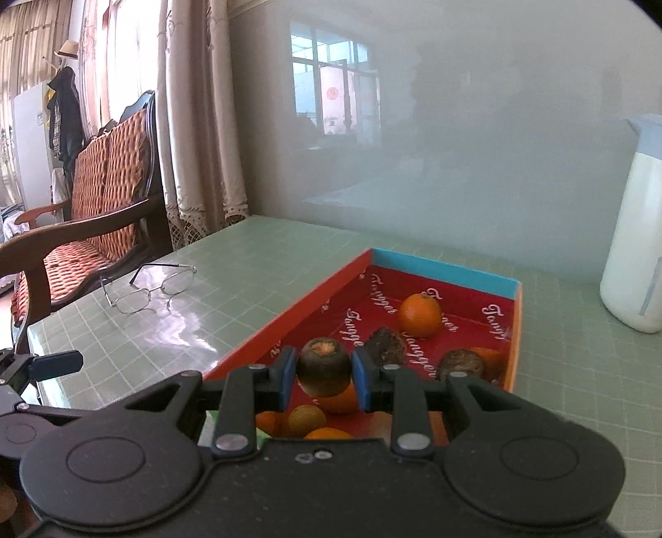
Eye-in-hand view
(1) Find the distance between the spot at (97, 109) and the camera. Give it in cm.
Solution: approximately 128.2 centimeters
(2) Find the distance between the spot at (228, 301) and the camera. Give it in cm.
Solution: approximately 36.1 centimeters
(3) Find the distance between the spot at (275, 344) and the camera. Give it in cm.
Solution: approximately 22.9 centimeters
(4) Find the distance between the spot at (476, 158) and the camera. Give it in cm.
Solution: approximately 40.8 centimeters
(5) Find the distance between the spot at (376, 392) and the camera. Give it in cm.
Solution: approximately 9.0 centimeters
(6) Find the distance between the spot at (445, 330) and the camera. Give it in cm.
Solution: approximately 28.8 centimeters
